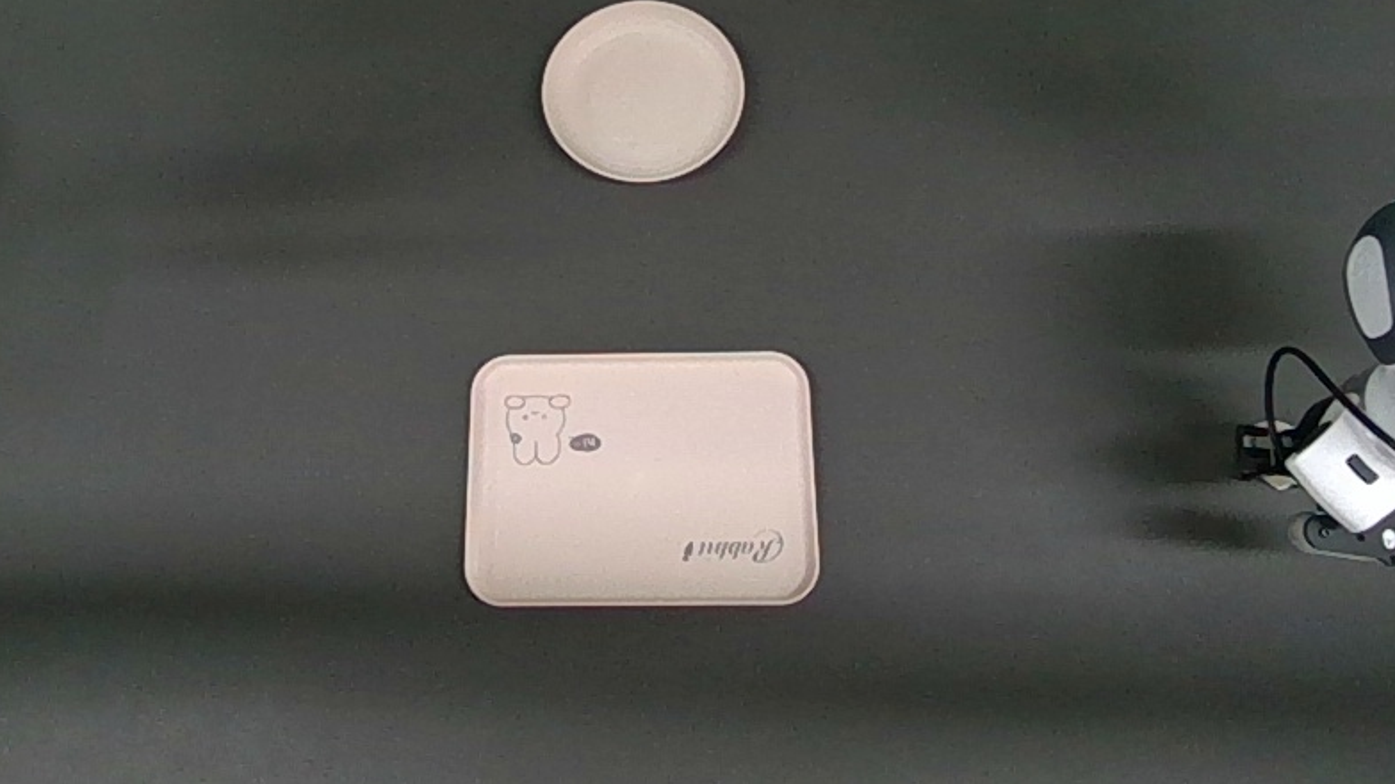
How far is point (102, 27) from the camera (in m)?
1.214
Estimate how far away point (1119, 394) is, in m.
1.038
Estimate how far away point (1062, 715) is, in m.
0.946
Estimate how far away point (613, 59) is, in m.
1.168
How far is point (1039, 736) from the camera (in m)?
0.942
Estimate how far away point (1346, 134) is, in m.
1.111
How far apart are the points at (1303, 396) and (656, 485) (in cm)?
57.7
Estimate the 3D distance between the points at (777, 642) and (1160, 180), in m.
0.561
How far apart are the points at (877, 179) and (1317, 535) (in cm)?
46.5
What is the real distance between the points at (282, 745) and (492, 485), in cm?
27.0
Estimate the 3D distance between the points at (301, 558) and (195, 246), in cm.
31.7
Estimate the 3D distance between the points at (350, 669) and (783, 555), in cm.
38.1
